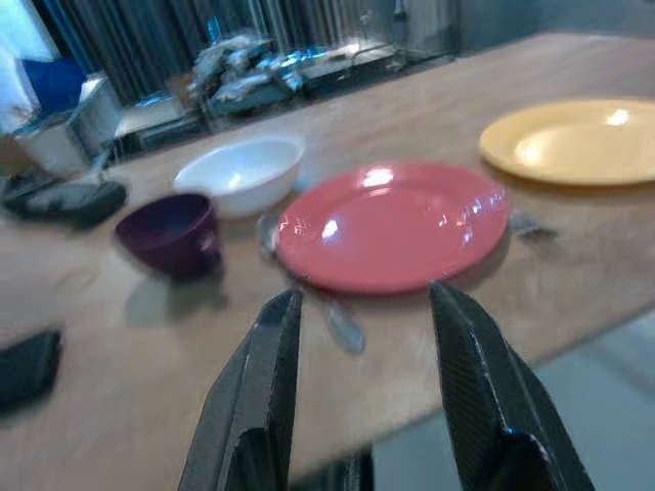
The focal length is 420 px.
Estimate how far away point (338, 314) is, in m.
0.32
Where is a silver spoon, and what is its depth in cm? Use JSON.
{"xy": [346, 331], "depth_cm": 29.8}
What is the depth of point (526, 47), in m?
0.88
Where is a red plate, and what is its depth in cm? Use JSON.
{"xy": [385, 227], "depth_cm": 39.3}
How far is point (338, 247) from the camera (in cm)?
38.0
